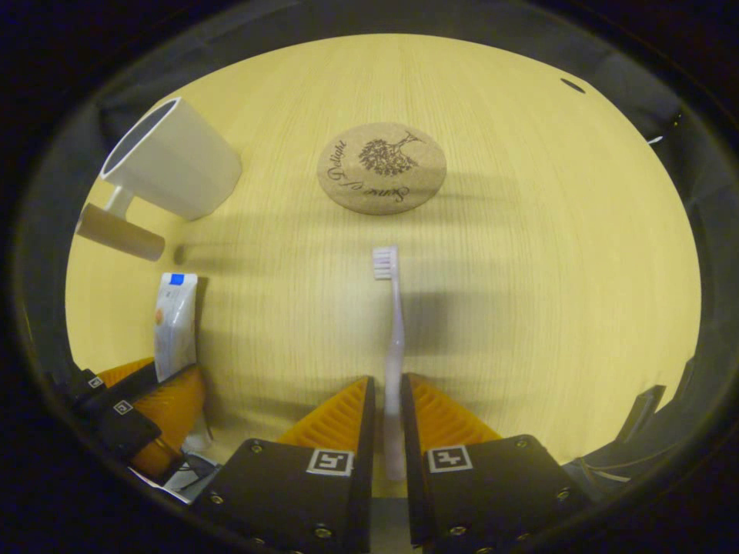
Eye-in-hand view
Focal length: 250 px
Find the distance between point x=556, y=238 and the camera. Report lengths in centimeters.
16.2 cm
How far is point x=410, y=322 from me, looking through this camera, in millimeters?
164 mm
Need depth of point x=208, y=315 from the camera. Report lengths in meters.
0.183 m
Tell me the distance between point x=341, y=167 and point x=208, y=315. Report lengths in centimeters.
17.9 cm
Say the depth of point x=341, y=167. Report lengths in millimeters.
195 mm
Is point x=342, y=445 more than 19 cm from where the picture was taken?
no
